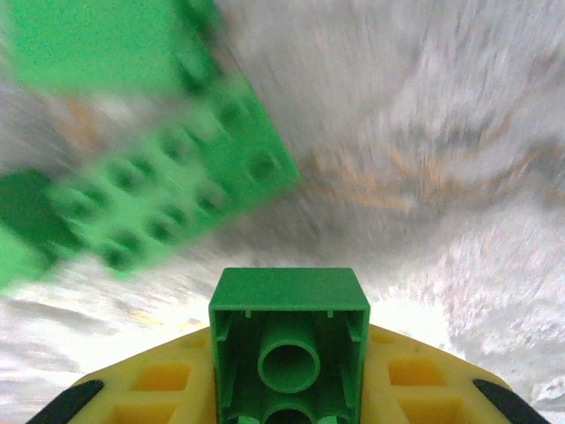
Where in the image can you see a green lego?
(289, 349)

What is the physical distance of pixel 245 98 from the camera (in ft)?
0.29

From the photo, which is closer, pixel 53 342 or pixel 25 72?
pixel 25 72

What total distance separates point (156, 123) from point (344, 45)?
0.208 feet

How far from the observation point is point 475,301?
126 millimetres

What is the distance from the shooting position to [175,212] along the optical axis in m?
0.10

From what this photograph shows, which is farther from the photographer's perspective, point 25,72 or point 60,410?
point 25,72

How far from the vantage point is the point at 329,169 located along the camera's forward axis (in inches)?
4.47

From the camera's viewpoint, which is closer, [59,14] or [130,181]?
[59,14]

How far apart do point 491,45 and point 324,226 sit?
7.7 cm

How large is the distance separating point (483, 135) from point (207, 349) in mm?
105

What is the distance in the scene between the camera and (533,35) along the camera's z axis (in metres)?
0.10

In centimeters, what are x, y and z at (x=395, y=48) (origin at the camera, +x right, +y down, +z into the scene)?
(3.4, -5.0, 10.5)

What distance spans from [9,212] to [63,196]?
13 mm

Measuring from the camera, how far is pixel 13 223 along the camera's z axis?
0.09 metres

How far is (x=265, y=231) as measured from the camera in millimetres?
118

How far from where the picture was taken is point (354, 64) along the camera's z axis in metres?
0.11

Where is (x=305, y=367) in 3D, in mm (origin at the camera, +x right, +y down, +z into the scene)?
(5, 33, 74)
